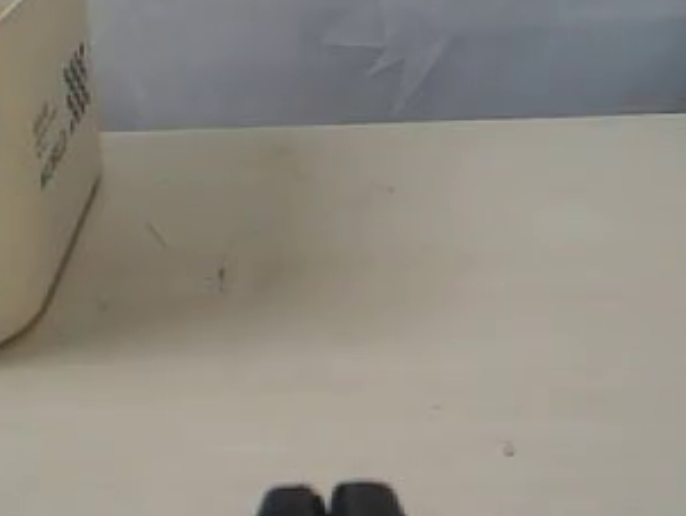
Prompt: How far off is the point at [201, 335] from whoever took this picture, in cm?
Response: 49.3 cm.

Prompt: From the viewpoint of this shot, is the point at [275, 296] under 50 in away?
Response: Yes.

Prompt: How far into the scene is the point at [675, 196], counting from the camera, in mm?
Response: 582 mm.

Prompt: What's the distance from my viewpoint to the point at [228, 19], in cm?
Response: 78.0 cm.

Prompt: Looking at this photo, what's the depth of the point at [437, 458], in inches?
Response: 16.3 in.

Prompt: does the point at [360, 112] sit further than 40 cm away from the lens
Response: Yes.

